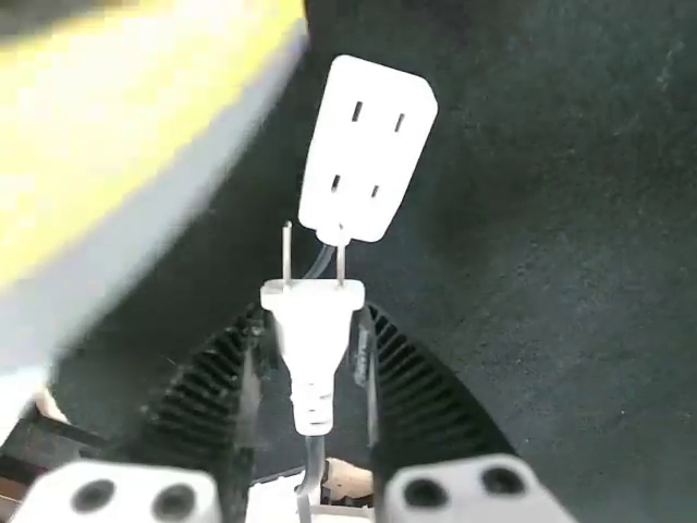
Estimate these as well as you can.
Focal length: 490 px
Depth comparison of the spot at (x=647, y=222) and the spot at (x=395, y=20): the farther is the spot at (x=647, y=222).
From the lens, the spot at (x=482, y=386) is about 22.0 centimeters away.
Relative to the spot at (x=206, y=444), the spot at (x=314, y=317) is further back by 4.6 centimeters.
Relative to the camera, the spot at (x=438, y=65) sits at a depth of 14.2 centimeters.
From the viewpoint of this photo, the spot at (x=543, y=232) is 17.2 centimeters away.
The direct distance between the spot at (x=314, y=317) and the spot at (x=482, y=386) works out to 12.0 centimeters.
Measured point to point, the spot at (x=543, y=232) and the spot at (x=395, y=20) are 8.7 centimeters apart.
